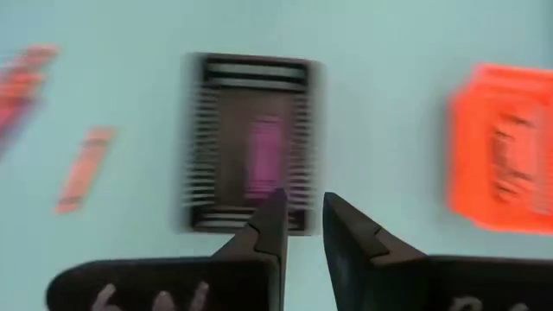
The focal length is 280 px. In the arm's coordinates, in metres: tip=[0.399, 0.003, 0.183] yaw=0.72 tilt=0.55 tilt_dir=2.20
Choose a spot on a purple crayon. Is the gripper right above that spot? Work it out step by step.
Purple crayon: pixel (263, 161)
Spot straight below the gripper: (280, 207)
Gap right in the image ≈ -0.018 m
Gap up in the image ≈ 0.044 m
Image right, in the arm's axes = (cos(yaw), sin(yaw)) = (cos(0.72), sin(0.72)) = (0.752, 0.659)
Image up, in the arm's axes = (-sin(yaw), cos(yaw)) = (-0.659, 0.752)
Move = gap right * image right + gap up * image up = -0.018 * (0.752, 0.659) + 0.044 * (-0.659, 0.752) = (-0.043, 0.021) m
Goal = tip + move = (0.399, 0.003) + (-0.043, 0.021) = (0.356, 0.024) m
Distance to move = sqrt((-0.043)^2 + 0.021^2) = 0.048 m
Lined up (within 0.02 m)? 0.048 >= 0.02, so no
